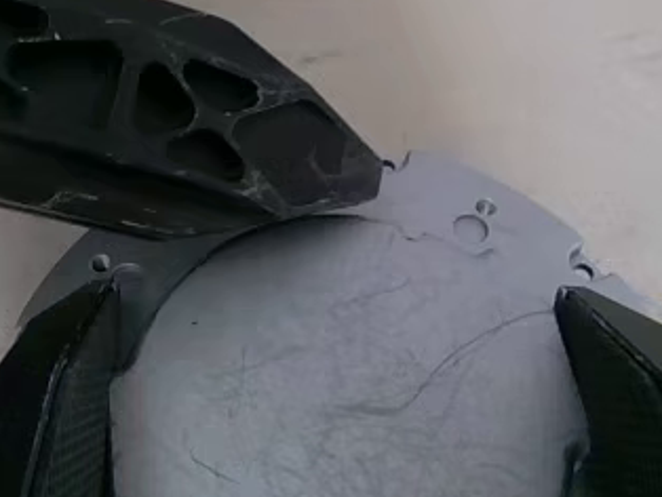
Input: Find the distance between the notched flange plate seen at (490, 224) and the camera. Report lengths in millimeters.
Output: 113 millimeters
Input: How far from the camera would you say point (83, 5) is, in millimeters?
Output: 82 millimeters
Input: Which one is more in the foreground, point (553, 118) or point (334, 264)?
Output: point (334, 264)
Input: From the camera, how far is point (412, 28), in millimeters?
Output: 161 millimeters
